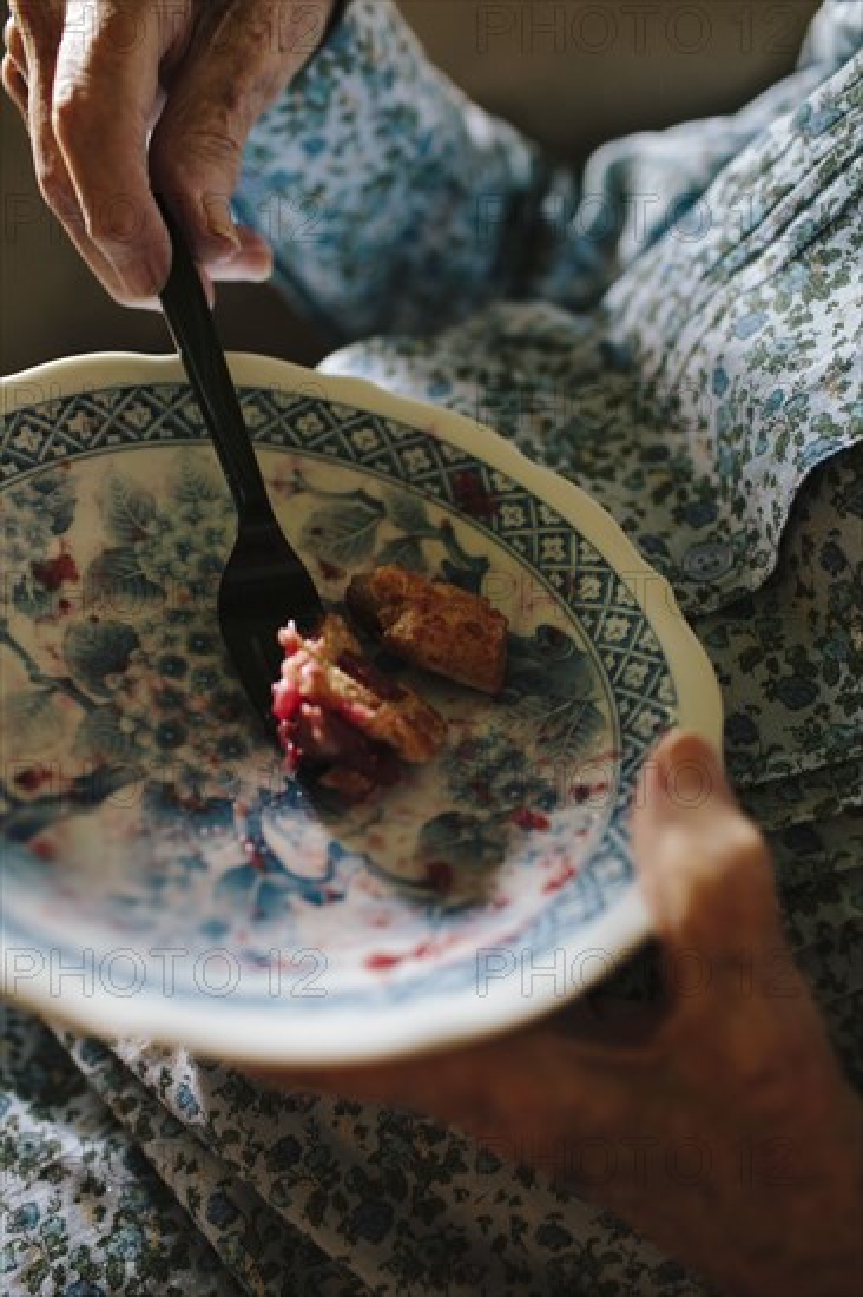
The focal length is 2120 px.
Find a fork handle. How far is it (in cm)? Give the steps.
Location: (211, 376)
Edges: (156, 196), (255, 517)
Span in pixels = sqrt((255 - 156)**2 + (517 - 196)**2) = 336 px
True span ~ 8.5 cm
Distance = focal length * true span / span in pixels = 2120 * 8.5 / 336 = 53.6 cm
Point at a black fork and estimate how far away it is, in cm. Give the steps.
Location: (260, 536)
Edges: (161, 201), (274, 725)
Span in pixels = sqrt((274 - 161)**2 + (725 - 201)**2) = 536 px
True span ~ 13.5 cm
Distance = focal length * true span / span in pixels = 2120 * 13.5 / 536 = 53.4 cm
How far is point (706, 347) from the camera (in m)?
0.603
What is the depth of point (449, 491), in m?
0.549
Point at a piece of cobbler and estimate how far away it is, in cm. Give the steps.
Location: (347, 715)
Edges: (279, 633), (399, 772)
Span in pixels = sqrt((399 - 279)**2 + (772 - 633)**2) = 184 px
True span ~ 4.2 cm
Distance = focal length * true span / span in pixels = 2120 * 4.2 / 184 = 48.4 cm
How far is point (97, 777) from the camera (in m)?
0.488
